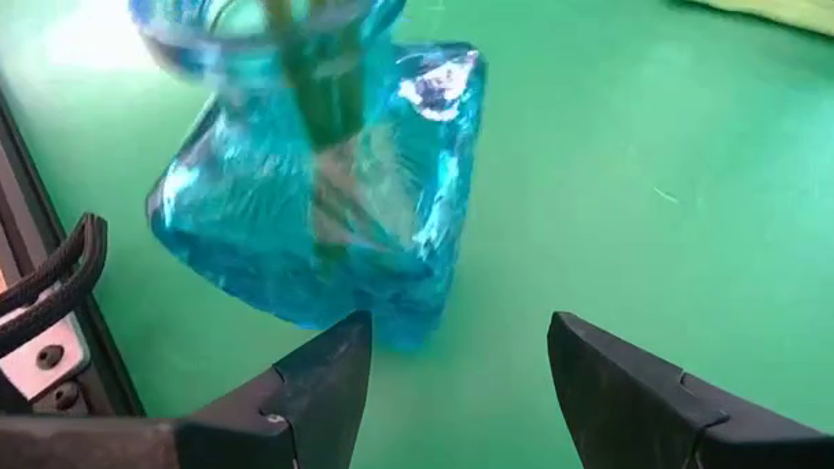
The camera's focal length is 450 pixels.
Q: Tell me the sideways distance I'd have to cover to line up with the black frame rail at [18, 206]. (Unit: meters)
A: Left 0.196 meters.
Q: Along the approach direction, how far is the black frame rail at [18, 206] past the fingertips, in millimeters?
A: Roughly 109 millimeters.
